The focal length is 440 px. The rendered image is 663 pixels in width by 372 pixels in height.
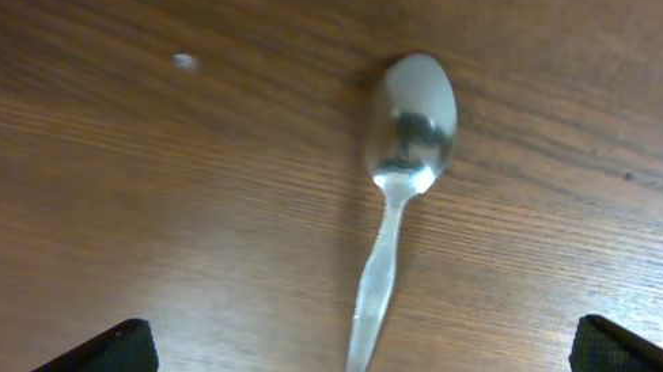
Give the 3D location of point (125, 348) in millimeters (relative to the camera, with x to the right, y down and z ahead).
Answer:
(-39, 31, 88)

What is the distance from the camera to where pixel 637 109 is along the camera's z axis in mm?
125

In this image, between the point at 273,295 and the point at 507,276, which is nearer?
the point at 507,276

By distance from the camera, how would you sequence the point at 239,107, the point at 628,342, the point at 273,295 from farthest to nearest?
the point at 273,295, the point at 239,107, the point at 628,342

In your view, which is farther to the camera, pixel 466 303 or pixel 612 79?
pixel 466 303

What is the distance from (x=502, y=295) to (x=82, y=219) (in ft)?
0.530

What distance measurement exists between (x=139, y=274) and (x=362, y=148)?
105 millimetres

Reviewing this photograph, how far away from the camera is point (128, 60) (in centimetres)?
14.9

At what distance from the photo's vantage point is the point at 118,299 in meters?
0.189

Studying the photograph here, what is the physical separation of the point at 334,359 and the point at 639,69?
5.94 inches

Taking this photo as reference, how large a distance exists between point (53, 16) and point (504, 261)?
17.1 cm

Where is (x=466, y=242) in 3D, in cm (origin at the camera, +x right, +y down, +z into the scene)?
(4.8, 2.0, 15.2)

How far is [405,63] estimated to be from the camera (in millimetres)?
132

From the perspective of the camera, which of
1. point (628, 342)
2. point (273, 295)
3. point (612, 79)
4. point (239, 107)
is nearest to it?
point (628, 342)

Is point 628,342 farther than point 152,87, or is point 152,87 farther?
point 152,87

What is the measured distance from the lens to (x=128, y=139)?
0.160 metres

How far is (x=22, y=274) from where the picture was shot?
193mm

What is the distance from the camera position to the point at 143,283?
18.4 centimetres

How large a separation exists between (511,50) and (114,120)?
133 millimetres

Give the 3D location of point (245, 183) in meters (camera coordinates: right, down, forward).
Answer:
(-0.030, -0.001, 0.158)

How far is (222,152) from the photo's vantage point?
15.5cm

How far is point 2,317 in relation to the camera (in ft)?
0.672
